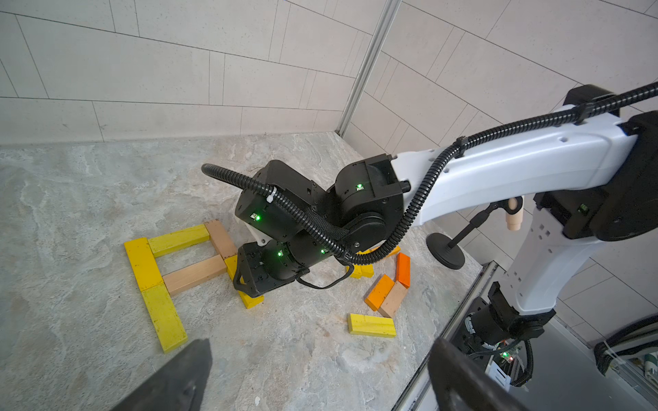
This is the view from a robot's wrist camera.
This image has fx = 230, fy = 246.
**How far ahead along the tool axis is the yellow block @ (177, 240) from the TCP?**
26.0 centimeters

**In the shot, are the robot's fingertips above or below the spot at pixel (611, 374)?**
Above

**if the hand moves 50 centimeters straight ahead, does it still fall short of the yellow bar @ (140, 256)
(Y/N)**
N

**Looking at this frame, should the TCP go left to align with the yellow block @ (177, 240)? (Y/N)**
Y

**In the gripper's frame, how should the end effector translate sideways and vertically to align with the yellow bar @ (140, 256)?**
Left 26.7 centimeters; down 11.7 centimeters

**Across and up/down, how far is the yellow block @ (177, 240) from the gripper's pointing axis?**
Left 23.6 centimeters; down 11.9 centimeters

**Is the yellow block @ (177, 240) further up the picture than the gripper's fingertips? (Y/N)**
Y

